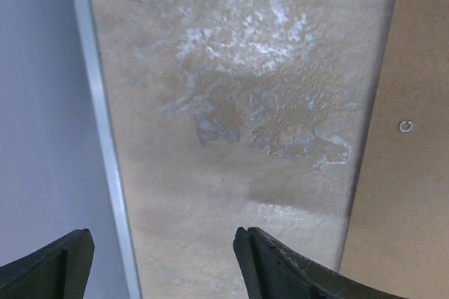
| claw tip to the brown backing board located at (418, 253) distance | 11.8 centimeters |
